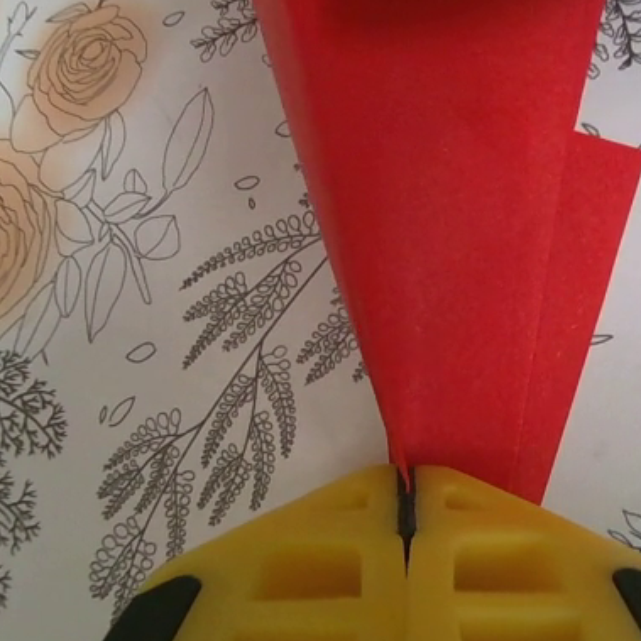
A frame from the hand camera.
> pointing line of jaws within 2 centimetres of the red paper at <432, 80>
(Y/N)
N
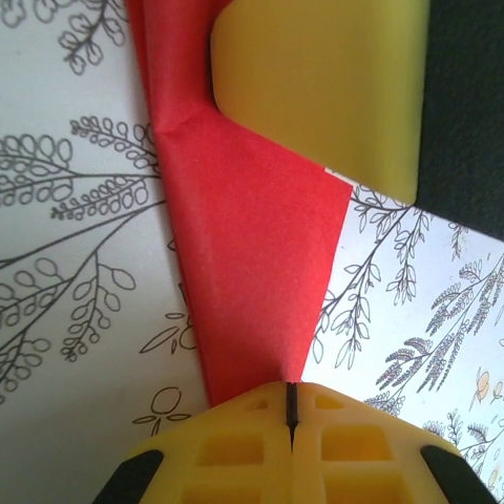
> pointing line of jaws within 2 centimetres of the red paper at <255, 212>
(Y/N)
N
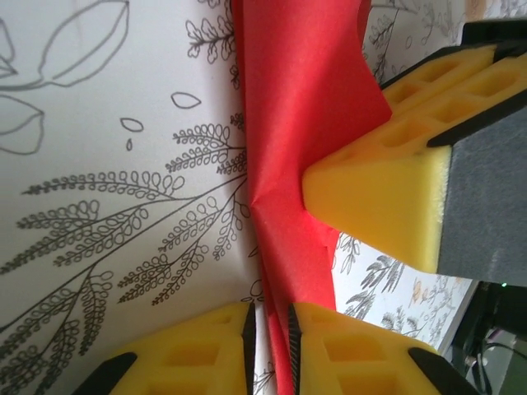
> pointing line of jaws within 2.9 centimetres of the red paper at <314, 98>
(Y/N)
N
